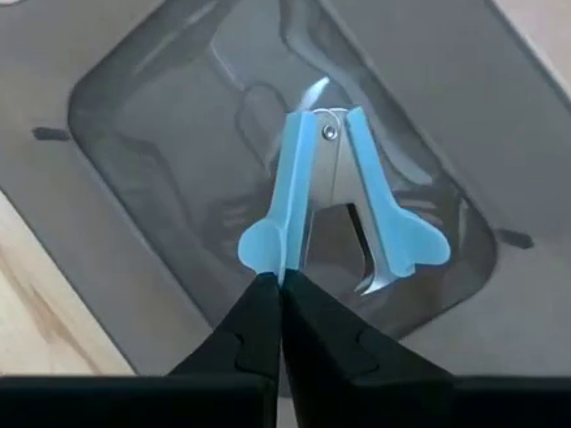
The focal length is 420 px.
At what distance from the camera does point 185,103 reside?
180mm

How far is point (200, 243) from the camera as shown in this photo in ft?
0.611

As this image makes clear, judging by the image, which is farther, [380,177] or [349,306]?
[349,306]

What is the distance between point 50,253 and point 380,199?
0.159 meters

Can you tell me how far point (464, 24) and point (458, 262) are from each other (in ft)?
0.304

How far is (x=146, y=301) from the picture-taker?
191 mm

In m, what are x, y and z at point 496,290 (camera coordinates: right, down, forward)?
(0.084, 0.031, 0.179)

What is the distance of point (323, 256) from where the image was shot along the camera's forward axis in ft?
0.597

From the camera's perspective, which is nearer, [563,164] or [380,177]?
[380,177]

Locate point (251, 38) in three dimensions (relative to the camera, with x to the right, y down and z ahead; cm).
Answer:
(-1.4, -7.3, 17.6)

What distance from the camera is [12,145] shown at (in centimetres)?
14.9

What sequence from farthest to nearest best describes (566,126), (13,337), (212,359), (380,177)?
1. (13,337)
2. (566,126)
3. (380,177)
4. (212,359)

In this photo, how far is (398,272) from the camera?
127 mm

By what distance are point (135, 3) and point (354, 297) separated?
0.158 metres

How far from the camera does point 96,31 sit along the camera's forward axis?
179 mm

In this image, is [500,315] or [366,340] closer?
[366,340]

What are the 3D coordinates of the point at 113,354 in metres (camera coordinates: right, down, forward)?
(-0.084, 0.068, 0.196)

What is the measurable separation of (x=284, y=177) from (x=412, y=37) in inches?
3.78

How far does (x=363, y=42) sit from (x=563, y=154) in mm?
87

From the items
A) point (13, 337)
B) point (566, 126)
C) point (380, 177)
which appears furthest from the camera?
point (13, 337)

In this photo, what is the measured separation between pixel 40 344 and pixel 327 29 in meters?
0.199

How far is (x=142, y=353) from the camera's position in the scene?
0.195 meters

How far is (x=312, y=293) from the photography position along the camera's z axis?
0.300 feet
